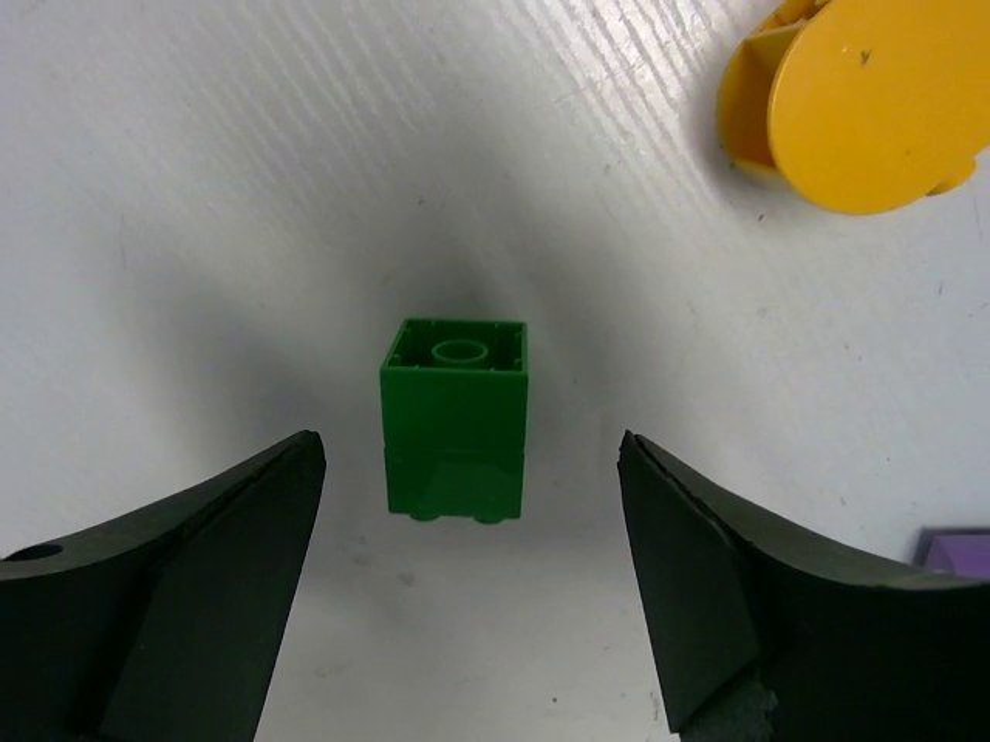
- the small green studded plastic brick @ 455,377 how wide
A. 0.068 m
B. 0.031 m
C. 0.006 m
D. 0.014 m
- B
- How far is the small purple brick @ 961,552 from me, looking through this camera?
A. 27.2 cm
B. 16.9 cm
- B
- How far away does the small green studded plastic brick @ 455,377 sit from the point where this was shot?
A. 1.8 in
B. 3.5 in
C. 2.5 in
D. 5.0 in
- D
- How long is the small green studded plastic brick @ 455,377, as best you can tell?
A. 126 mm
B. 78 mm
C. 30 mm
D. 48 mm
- D
